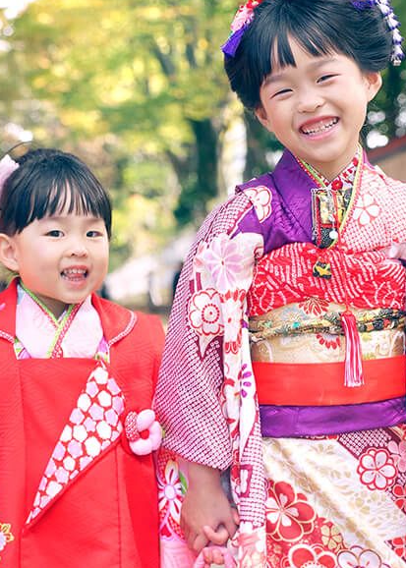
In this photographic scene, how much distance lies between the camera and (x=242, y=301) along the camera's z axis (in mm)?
2289

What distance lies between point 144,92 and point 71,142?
3.86m

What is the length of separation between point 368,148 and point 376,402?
12.7 meters

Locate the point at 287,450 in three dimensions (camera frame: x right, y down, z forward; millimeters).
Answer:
(174, 343, 2278)

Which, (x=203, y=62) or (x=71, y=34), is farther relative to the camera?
(x=203, y=62)

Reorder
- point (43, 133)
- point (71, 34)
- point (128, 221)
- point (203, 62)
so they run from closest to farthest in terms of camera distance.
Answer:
point (71, 34) → point (203, 62) → point (43, 133) → point (128, 221)

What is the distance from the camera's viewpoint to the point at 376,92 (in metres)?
2.49

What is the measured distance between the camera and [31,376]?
101 inches

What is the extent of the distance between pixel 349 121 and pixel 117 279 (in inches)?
2140

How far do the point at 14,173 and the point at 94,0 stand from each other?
16135 millimetres

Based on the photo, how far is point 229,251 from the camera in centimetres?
229

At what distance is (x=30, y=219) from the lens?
2.66m

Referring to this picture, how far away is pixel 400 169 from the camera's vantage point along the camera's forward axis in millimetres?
13136

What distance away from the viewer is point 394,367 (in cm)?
234

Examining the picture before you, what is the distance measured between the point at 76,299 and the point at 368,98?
83cm

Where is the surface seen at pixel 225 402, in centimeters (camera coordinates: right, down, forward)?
(5, 24, 229)

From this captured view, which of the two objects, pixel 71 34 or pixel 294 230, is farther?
pixel 71 34

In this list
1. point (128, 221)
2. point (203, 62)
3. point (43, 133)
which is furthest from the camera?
point (128, 221)

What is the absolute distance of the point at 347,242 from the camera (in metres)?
2.30

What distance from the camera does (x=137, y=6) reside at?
1886cm

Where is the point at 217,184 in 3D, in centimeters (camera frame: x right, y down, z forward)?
(34, -227, 2516)

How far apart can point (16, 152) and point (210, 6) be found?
56.0ft

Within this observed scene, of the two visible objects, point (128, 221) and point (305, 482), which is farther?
point (128, 221)
